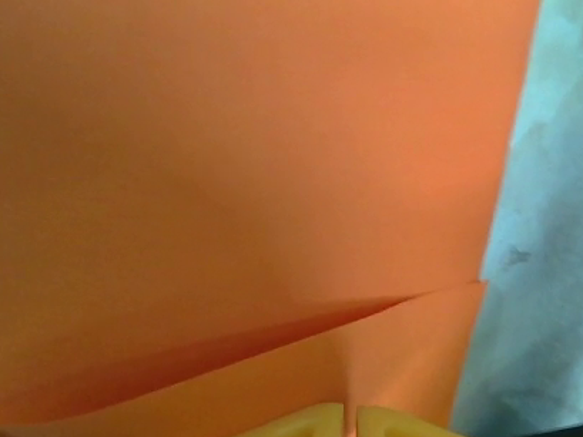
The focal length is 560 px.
Say the depth of the spot at pixel (575,162). Reply in plain English. -> About 13 centimeters.
What's the camera's distance to the spot at pixel (53,343)? Reply in plain English. -> Roughly 6 centimeters from the viewpoint.
Along the viewing direction, how far away is the spot at pixel (151,282)? Reply in plain English. -> 7 centimeters or so.
Work out which of the spot at pixel (282,30) and the spot at pixel (331,369) is closer to the camera. Reply in plain English. -> That would be the spot at pixel (282,30).
what depth is the spot at pixel (24,90) at
Reply in plain English. -> I'd estimate 5 centimeters.
